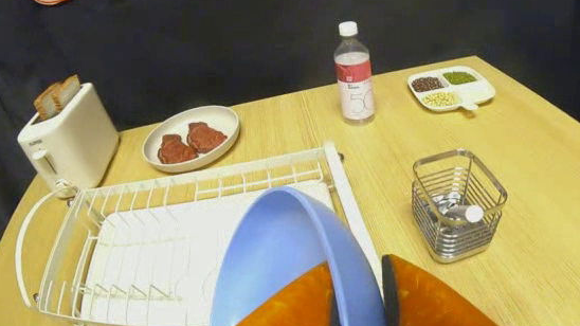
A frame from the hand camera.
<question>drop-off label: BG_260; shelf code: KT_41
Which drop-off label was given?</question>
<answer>The drop-off label is BG_260.</answer>
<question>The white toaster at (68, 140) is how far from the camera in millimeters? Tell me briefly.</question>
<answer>About 497 millimetres from the camera.</answer>
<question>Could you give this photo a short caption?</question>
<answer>A gripper holds a dish over a kitchen-style tabletop with a drying rack, a toaster and food.</answer>
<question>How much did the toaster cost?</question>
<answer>I can't tell the toaster's price from a photo.</answer>
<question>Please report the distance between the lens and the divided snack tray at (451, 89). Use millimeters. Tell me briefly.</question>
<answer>Close to 580 millimetres.</answer>
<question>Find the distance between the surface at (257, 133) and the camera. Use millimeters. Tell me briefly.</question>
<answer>630 millimetres or so.</answer>
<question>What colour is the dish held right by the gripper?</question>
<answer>It is light blue.</answer>
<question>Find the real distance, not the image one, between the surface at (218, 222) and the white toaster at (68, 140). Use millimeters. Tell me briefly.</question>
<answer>Close to 307 millimetres.</answer>
